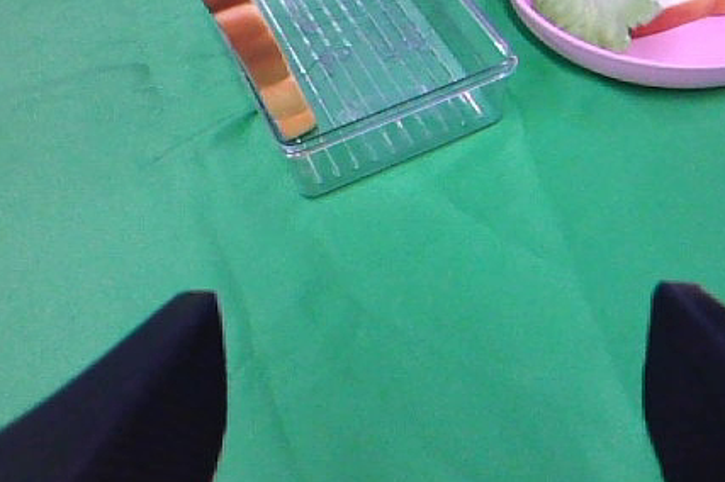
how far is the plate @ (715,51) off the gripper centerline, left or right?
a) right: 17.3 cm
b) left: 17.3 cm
a
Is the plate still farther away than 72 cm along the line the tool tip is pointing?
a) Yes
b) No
b
